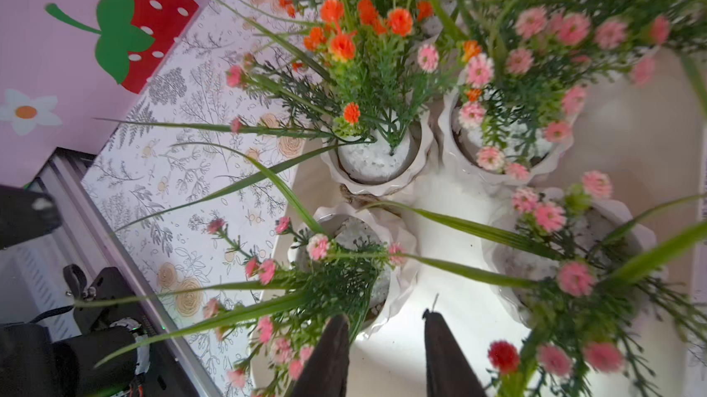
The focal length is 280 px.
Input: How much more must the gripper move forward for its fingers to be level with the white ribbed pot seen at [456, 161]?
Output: 11cm
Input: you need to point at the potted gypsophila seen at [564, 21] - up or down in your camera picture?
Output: up
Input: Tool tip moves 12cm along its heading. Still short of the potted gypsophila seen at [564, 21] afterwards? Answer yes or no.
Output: no
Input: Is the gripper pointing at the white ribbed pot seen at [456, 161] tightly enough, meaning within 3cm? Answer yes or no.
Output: no
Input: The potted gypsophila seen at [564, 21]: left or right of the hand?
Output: right
